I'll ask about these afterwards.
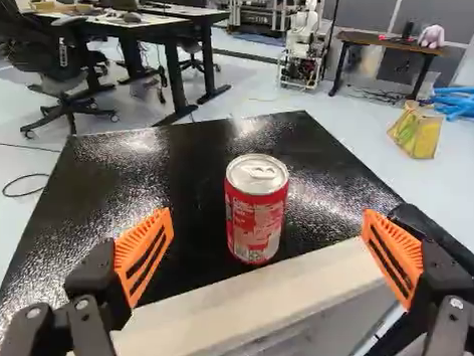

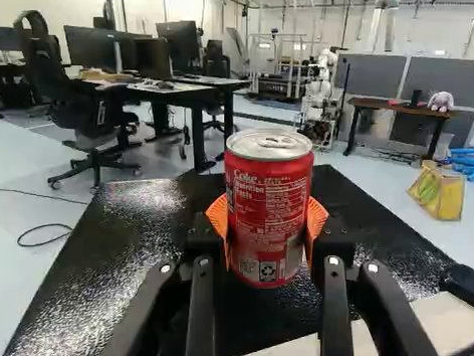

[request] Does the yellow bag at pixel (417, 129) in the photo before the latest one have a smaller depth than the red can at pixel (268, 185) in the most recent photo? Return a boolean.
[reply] false
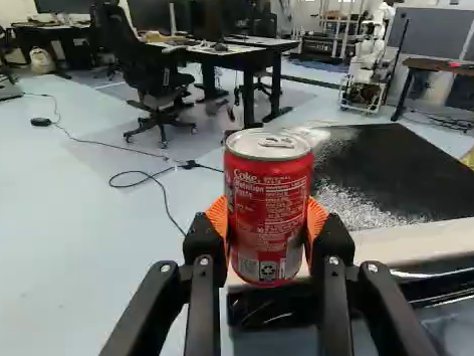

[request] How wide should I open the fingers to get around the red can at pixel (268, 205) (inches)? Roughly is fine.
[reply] 2 inches
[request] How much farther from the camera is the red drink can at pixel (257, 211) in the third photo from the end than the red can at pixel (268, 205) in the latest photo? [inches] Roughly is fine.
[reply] 2 inches
